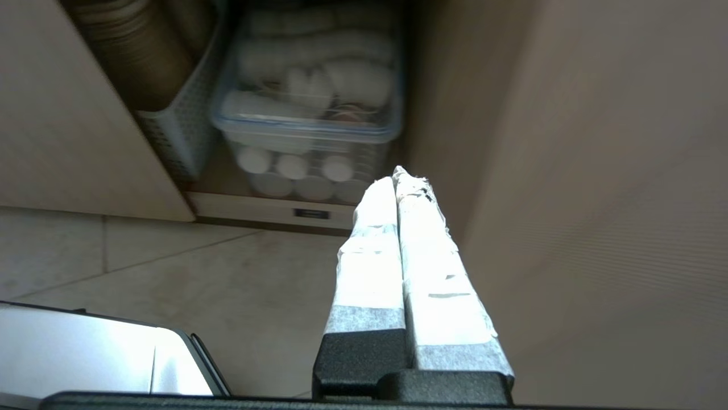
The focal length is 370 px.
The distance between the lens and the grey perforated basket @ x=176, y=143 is 63.3 cm.
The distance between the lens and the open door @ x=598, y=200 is 15.5 cm.
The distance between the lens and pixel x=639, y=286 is 13.6 cm.
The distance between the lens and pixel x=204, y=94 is 66.6 cm.
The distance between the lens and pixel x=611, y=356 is 15.0 cm.
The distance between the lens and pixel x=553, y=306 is 18.9 cm.
